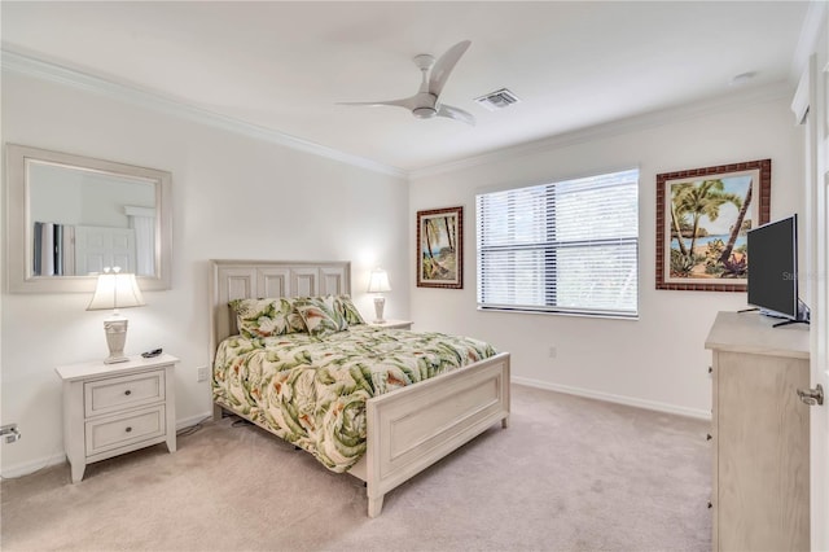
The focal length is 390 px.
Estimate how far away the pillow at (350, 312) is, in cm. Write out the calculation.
Endpoints: (339, 295), (357, 324)
Physical size: about 34.9 cm
Size in the image = sqrt((357 - 339)^2 + (324 - 295)^2) = 34 px
Distance = focal length * physical size / size in the image = 390 * 34.9 / 34 = 400.3 cm
